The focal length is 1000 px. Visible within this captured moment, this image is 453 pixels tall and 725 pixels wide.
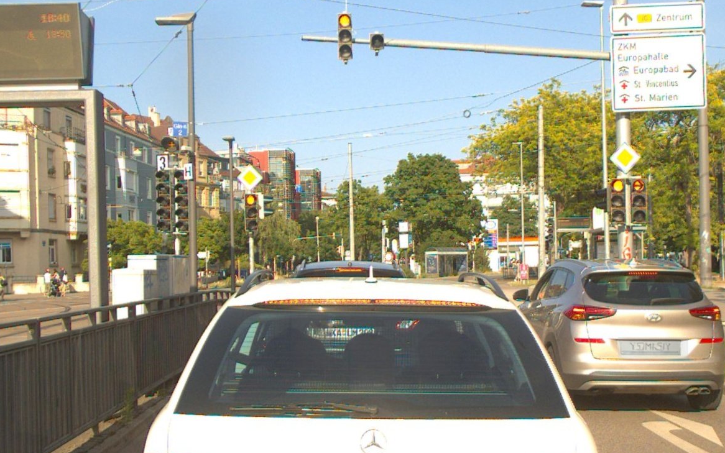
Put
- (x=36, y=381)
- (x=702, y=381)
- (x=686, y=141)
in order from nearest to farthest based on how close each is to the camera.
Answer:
(x=36, y=381) → (x=702, y=381) → (x=686, y=141)

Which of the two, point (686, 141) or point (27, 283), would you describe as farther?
point (27, 283)

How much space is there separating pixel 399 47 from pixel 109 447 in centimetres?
1316

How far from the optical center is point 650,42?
751 inches

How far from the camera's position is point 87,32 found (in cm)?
871

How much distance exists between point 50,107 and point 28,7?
791 mm

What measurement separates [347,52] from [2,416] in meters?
14.1

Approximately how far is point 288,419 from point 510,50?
16.8 metres

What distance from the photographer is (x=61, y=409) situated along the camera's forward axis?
268 inches

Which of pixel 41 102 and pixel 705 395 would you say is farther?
pixel 705 395

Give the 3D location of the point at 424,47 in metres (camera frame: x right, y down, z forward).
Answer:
(1.20, -3.26, 19.37)

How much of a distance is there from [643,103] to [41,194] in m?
65.2

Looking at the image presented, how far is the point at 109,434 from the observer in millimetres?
7919

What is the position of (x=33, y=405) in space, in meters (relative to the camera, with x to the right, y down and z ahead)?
(-2.02, 1.05, 6.16)

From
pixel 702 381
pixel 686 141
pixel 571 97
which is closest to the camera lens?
pixel 702 381

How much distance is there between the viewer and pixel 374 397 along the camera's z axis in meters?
3.31

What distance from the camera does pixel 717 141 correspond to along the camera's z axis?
4970 cm

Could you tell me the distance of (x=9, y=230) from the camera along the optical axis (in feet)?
243

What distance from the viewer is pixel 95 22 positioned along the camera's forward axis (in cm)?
887

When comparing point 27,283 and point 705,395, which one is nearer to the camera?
point 705,395

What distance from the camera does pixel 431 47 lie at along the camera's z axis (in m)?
19.4

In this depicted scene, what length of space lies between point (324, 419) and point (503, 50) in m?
16.7

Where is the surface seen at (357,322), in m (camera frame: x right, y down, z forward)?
(-0.02, 0.34, 3.76)
